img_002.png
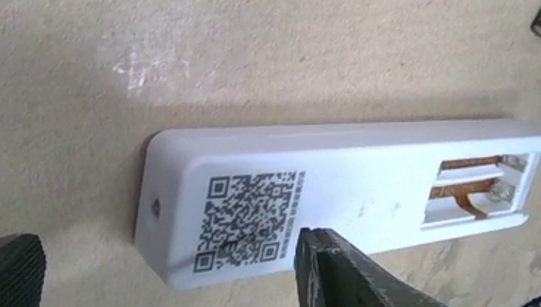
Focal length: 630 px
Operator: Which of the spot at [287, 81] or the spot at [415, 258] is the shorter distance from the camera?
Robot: That's the spot at [287, 81].
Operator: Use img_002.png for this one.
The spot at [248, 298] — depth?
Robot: It's 19.7 cm away.
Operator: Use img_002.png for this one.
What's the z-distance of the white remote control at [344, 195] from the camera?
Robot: The white remote control at [344, 195] sits about 17.2 cm away.
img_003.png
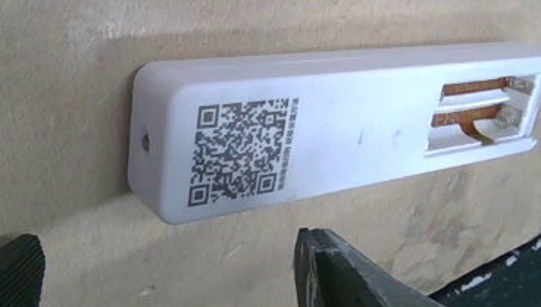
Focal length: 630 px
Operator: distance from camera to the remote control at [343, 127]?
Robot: 16.7 cm, roughly.
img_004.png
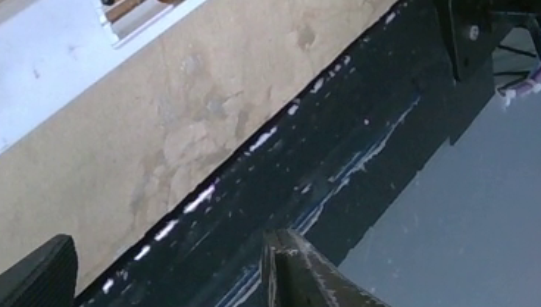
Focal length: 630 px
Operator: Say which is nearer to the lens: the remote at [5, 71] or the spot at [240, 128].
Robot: The nearer one is the remote at [5, 71].
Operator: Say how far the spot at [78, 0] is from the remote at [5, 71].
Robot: The distance is about 3.3 cm.
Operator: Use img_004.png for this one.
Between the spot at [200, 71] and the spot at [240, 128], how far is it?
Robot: They're about 4.0 cm apart.
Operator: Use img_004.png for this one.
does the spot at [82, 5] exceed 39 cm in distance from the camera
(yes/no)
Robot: no
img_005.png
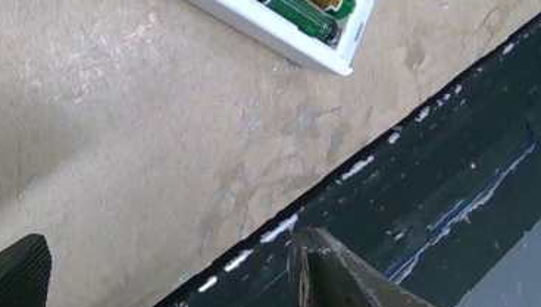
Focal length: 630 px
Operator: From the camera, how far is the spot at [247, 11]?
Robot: Its depth is about 18.7 cm.
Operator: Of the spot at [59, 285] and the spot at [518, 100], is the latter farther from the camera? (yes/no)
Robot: yes
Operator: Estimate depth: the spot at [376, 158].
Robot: Looks like 27.5 cm.
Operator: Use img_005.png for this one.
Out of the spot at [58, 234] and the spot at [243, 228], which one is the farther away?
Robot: The spot at [243, 228], by depth.
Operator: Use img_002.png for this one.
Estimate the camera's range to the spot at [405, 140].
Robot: 18.2 cm from the camera.
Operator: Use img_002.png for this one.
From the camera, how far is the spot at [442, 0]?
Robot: Close to 19.9 cm.
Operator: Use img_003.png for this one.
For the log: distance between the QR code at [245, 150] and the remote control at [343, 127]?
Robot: My estimate is 3.1 cm.
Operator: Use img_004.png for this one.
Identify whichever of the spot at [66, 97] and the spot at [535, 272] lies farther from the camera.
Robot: I think the spot at [535, 272].
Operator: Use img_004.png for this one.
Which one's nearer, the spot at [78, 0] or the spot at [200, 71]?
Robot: The spot at [78, 0], by the look of it.
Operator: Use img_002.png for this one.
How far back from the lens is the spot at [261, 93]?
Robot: Roughly 16.9 cm.
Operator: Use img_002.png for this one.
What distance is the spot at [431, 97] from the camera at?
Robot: Approximately 21.3 cm.
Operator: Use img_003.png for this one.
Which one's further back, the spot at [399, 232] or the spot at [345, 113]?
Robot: That would be the spot at [399, 232].
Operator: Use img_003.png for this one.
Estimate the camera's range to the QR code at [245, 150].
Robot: 15.0 cm, roughly.
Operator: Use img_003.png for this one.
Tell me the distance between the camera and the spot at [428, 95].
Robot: It's 18.3 cm away.
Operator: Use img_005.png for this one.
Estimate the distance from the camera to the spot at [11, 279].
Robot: That's 11.3 cm.
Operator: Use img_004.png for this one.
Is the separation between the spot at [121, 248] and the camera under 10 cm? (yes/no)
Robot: no
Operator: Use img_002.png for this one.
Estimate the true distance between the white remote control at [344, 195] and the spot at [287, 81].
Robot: Close to 3.5 cm.
